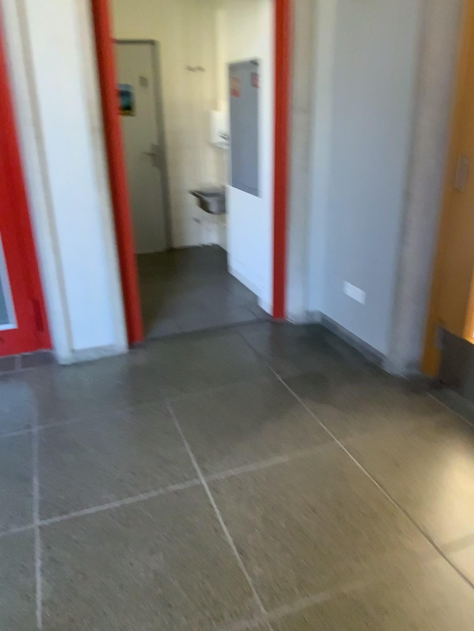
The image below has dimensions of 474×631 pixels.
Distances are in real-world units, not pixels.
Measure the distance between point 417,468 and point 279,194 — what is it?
198 cm

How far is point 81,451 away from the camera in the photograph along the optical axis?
8.01 feet

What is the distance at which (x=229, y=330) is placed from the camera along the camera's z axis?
367 cm

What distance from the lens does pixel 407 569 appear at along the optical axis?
1793mm

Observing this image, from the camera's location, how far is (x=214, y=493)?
2162 mm

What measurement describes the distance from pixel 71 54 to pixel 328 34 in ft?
4.85

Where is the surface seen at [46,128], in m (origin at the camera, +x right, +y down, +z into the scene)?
(-1.02, -0.98, 2.84)

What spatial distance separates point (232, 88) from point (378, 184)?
1727 millimetres

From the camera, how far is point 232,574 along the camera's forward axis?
1791 mm

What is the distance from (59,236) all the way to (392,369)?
2098 millimetres

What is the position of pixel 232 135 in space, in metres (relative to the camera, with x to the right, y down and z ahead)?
(-0.03, -1.38, 4.18)

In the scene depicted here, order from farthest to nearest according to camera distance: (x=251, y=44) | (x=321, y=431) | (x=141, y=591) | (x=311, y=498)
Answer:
(x=251, y=44) → (x=321, y=431) → (x=311, y=498) → (x=141, y=591)

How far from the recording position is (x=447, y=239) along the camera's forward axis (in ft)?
8.83

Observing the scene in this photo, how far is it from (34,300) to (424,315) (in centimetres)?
237

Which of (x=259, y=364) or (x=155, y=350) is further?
(x=155, y=350)

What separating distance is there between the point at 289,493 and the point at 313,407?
664 millimetres

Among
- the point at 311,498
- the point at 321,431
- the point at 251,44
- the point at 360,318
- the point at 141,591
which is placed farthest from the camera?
the point at 251,44

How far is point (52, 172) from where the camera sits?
9.62 feet

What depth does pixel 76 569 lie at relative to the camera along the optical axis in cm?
182

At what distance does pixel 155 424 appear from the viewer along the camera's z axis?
263cm

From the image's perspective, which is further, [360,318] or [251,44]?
[251,44]

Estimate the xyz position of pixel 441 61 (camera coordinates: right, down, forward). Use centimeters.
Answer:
(97, -117, 248)

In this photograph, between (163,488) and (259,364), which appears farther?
(259,364)
